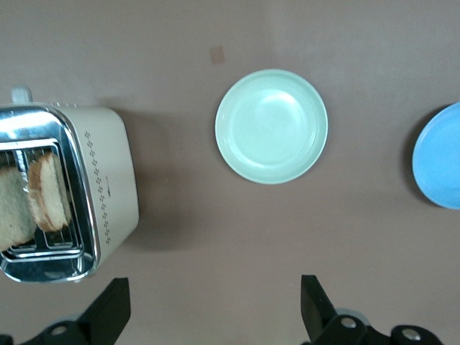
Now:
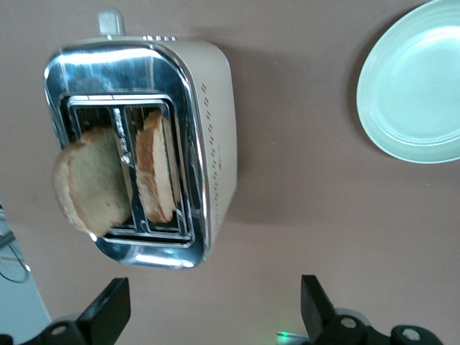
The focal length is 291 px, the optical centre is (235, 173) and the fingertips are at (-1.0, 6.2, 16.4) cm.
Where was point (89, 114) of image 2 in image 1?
[0, 158]
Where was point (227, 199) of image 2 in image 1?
[127, 226]
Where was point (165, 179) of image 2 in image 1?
[55, 198]
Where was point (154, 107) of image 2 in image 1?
[47, 148]
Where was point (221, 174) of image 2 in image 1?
[112, 200]
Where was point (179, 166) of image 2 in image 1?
[68, 191]
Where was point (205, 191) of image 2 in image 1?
[90, 208]
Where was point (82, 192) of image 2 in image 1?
out of view
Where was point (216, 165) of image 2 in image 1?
[103, 191]
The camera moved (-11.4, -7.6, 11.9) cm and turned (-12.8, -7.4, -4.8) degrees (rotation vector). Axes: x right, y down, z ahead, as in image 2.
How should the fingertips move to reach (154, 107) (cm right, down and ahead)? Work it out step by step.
Match in image 1: (47, 148)
Lens distortion: small
Corrected for the turn = (47, 148) rotated by (12.8, 7.4, 4.8) degrees = (94, 70)
Parallax in x = 94 − 154 = -60 px
Pixels from centre = 94 − 235 = -141 px
Depth = (focal length × move right − pixels from centre × move ahead) / parallax = (291 × (-11.4) − (-141) × 11.9) / (-60) = (-3317.4 − (-1677.9)) / (-60) = -1639.5 / (-60) = 27.3 cm
Right of the camera = (x − centre x) × depth / focal length = (154 − 235) × 27.3 / 291 = -7.6 cm
Down from the camera = (y − centre y) × depth / focal length = (107 − 173) × 27.3 / 291 = -6.2 cm
From the fingertips = (right, down, depth) − fingertips = (-7.6, -6.2, 27.3) − (-1.0, 6.2, 16.4) = (-6.6, -12.4, 10.9) cm
Between the fingers? no
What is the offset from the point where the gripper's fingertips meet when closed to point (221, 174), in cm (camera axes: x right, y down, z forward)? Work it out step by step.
Match in image 1: (112, 200)
Lens distortion: small
Corrected for the turn = (112, 200) rotated by (12.8, 7.4, 4.8) degrees = (154, 126)
Parallax in x = 154 − 221 = -67 px
Pixels from centre = 154 − 235 = -81 px
Depth = (focal length × move right − pixels from centre × move ahead) / parallax = (291 × (-11.4) − (-81) × 11.9) / (-67) = (-3317.4 − (-963.9)) / (-67) = -2353.5 / (-67) = 35.1 cm
Right of the camera = (x − centre x) × depth / focal length = (221 − 235) × 35.1 / 291 = -1.7 cm
Down from the camera = (y − centre y) × depth / focal length = (174 − 173) × 35.1 / 291 = 0.1 cm
From the fingertips = (right, down, depth) − fingertips = (-1.7, 0.1, 35.1) − (-1.0, 6.2, 16.4) = (-0.7, -6.1, 18.7) cm
Between the fingers? no
